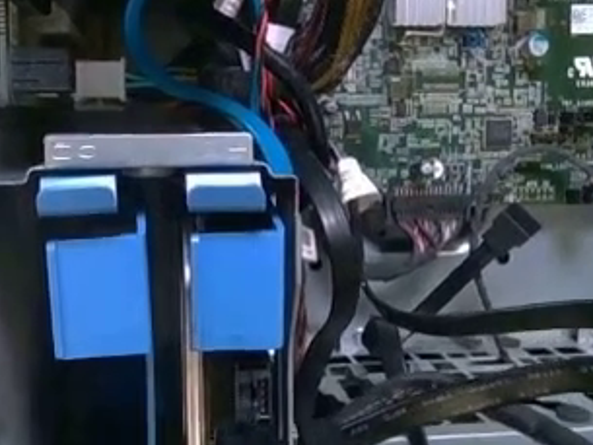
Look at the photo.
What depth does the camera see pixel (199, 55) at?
23.5 centimeters.
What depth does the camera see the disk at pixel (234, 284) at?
16.6 centimeters.
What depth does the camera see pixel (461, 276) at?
30.6 centimeters.
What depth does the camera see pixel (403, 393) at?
18.6 centimeters.
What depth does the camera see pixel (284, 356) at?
17.6 centimeters.
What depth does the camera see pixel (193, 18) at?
23.4 centimeters.
